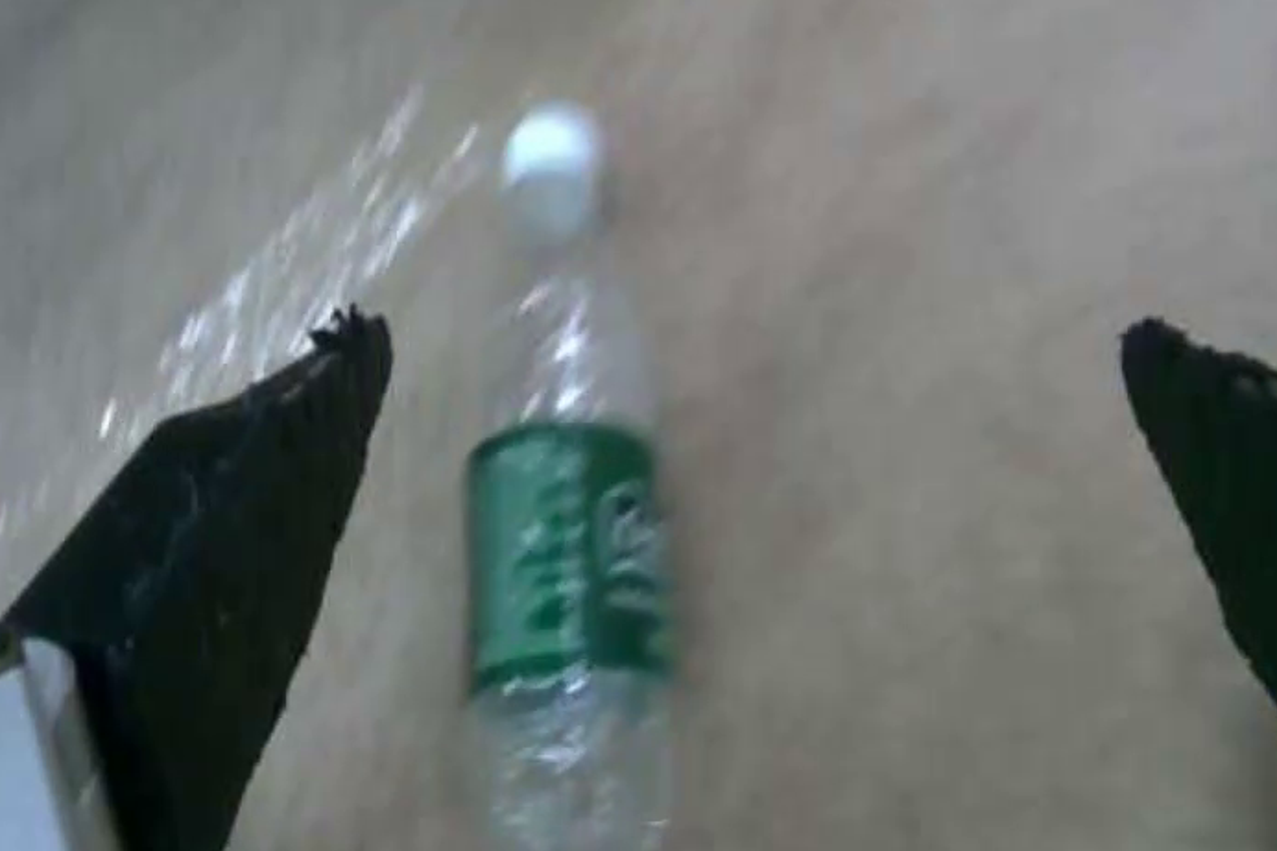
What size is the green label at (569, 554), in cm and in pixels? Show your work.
Real size ≈ 5.4 cm
Edges: (469, 559), (660, 550)
Size in the image = √((660 - 469)² + (559 - 550)²) = 191 px
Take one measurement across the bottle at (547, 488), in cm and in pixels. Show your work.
Real size ≈ 5.4 cm
Edges: (467, 489), (653, 487)
Size in the image = √((653 - 467)² + (489 - 487)²) = 186 px
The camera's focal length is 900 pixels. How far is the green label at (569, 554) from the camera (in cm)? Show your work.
Distance from the camera = focal length · real size / size in the image = 900 · 5.4 / 191 = 25.4 cm
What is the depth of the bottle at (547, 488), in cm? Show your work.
Distance from the camera = focal length · real size / size in the image = 900 · 5.4 / 186 = 26.1 cm
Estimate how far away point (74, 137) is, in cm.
37.6
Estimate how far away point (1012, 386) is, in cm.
30.4
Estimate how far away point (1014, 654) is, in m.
0.28
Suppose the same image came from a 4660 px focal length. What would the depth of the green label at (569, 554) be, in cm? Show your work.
Distance from the camera = focal length · real size / size in the image = 4660 · 5.4 / 191 = 131.7 cm
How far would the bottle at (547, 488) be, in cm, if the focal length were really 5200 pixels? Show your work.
Distance from the camera = focal length · real size / size in the image = 5200 · 5.4 / 186 = 151.0 cm
